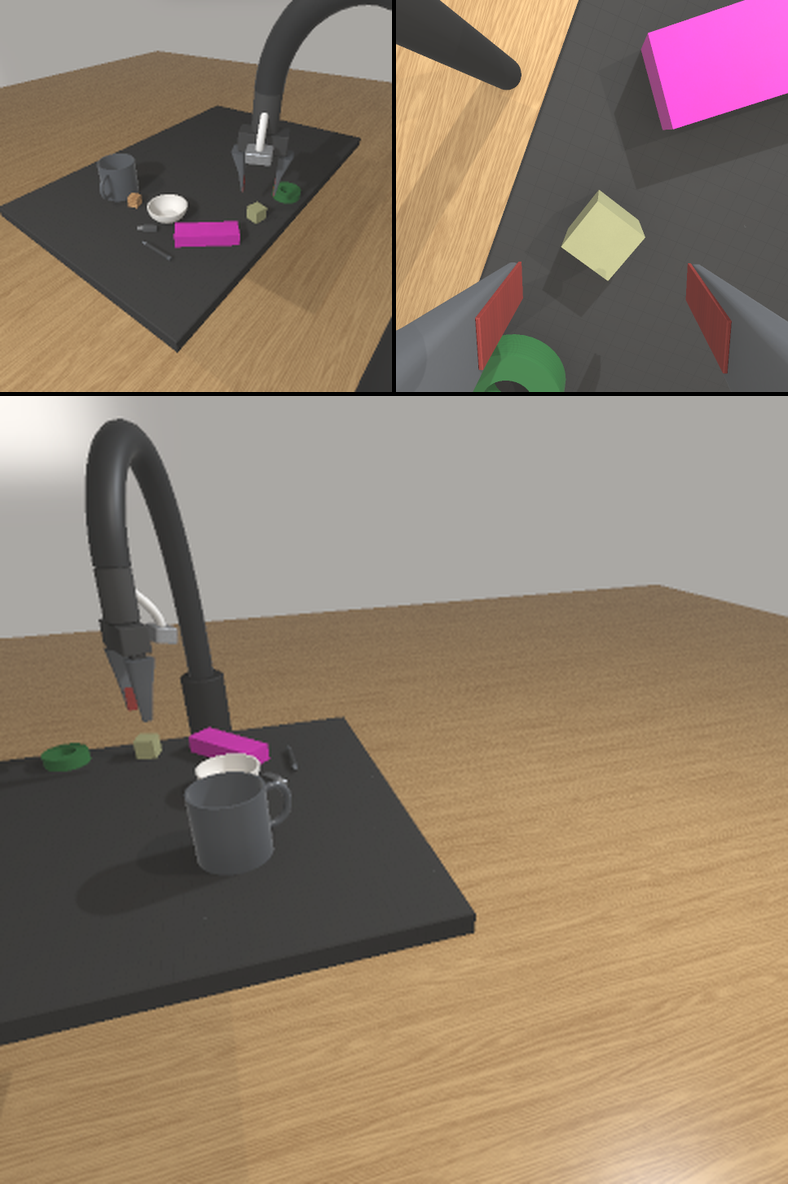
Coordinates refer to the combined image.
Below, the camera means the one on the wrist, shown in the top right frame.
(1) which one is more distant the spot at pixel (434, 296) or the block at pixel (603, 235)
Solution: spot at pixel (434, 296)
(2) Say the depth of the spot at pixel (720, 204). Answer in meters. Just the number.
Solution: 0.176
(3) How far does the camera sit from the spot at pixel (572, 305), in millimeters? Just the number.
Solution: 194
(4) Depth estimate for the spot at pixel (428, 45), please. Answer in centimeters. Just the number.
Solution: 45.2
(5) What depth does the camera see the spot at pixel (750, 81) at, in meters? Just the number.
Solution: 0.136
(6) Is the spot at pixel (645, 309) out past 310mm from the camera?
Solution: No.
